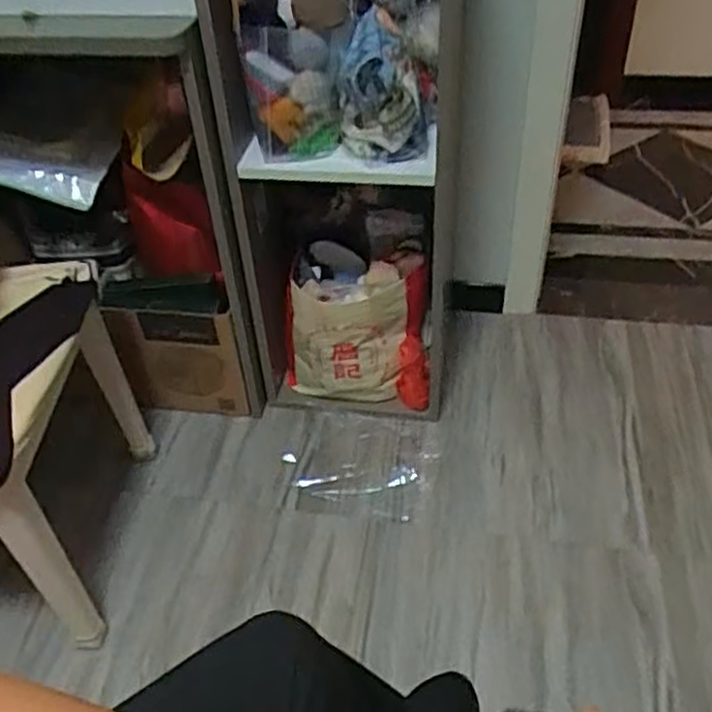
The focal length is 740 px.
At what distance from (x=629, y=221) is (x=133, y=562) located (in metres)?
1.531

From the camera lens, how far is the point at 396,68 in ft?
3.624

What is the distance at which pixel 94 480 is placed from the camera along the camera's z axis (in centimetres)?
142.0

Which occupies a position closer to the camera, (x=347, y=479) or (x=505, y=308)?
(x=347, y=479)

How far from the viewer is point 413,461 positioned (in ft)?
4.540

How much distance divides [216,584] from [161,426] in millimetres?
412

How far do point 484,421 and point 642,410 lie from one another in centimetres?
34.4

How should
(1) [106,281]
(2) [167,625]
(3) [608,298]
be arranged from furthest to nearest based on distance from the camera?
(3) [608,298], (1) [106,281], (2) [167,625]

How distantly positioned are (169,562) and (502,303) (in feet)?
3.065

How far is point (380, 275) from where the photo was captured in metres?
1.385

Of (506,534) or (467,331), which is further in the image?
(467,331)

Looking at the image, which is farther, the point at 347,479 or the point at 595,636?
the point at 347,479

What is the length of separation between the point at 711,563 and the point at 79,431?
1.127m

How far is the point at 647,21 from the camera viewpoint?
2508 mm

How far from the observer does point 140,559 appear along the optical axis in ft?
4.239

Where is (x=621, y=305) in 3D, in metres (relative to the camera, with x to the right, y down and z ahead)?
(0.644, -0.123, 1.801)

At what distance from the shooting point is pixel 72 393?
1338 mm

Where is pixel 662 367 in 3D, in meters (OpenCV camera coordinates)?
(0.660, 0.024, 1.602)

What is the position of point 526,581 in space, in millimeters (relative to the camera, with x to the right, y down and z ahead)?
(280, 371, 1220)

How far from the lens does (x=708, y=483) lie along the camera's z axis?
1.390m

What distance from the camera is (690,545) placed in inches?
48.95

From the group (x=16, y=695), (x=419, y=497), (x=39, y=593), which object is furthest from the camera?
(x=419, y=497)

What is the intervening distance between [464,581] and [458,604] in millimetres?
42
